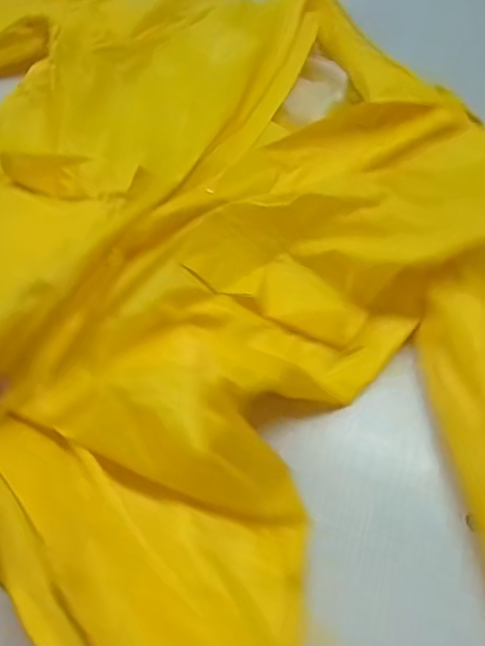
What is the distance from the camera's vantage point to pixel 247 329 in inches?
21.33

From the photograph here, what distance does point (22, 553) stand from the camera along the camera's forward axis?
0.39 metres

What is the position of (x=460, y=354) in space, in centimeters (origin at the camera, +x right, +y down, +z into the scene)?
(18.9, 2.5, 49.4)

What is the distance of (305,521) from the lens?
1.583 feet

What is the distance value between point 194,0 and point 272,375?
1.952 feet

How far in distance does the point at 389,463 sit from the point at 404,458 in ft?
0.05

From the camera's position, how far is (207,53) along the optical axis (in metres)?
0.71

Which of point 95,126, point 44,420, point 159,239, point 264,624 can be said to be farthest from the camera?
point 95,126

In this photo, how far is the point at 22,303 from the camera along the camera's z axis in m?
0.48

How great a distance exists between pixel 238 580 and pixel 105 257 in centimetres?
29.5

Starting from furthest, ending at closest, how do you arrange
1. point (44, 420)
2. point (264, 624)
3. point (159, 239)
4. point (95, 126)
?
point (95, 126)
point (159, 239)
point (44, 420)
point (264, 624)

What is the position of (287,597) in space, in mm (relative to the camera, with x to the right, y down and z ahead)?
(32, 205, 447)

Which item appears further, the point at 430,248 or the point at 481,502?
the point at 430,248

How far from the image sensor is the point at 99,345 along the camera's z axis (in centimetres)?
50.2

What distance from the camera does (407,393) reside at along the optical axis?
53.7 centimetres

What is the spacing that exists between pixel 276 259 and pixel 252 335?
0.08 metres

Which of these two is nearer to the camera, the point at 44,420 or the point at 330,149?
the point at 44,420

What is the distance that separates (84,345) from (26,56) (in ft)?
1.52

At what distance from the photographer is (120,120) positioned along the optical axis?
0.64 metres

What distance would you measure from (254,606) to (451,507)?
18.5cm

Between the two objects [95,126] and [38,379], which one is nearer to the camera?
[38,379]

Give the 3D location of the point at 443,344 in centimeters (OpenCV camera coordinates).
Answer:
(17.8, 1.7, 50.4)

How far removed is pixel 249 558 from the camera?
455mm
